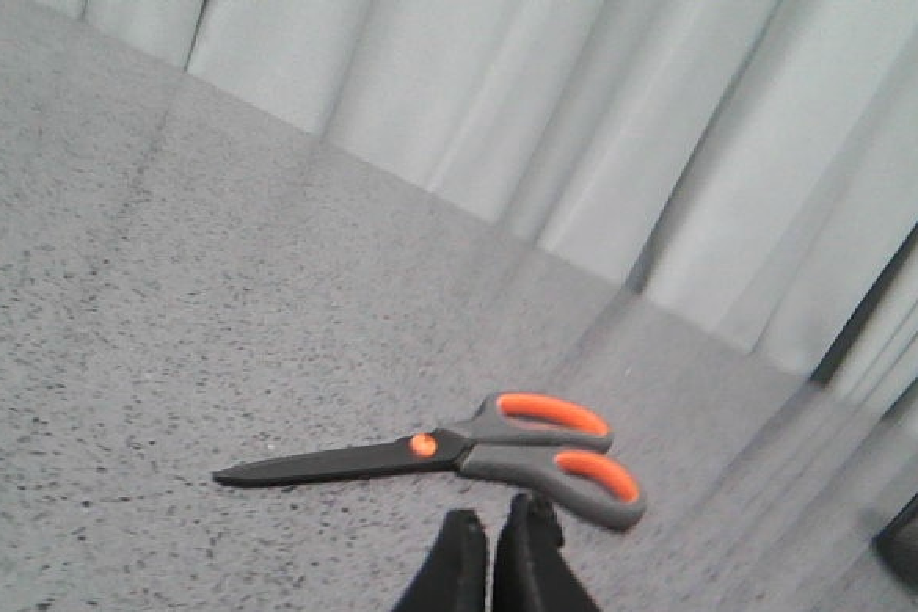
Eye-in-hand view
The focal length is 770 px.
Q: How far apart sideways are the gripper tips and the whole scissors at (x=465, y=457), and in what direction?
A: Measured sideways from the fingers, the position of the whole scissors at (x=465, y=457) is 9 millimetres left.
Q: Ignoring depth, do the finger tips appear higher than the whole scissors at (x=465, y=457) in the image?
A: No.
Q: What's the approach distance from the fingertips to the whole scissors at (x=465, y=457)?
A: Projected onto the approach axis, the distance from the fingertips to the whole scissors at (x=465, y=457) comes to 161 millimetres.
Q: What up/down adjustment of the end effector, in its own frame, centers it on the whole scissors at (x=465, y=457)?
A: In the gripper's own frame, the vertical correction needed to align with the whole scissors at (x=465, y=457) is 70 millimetres down.
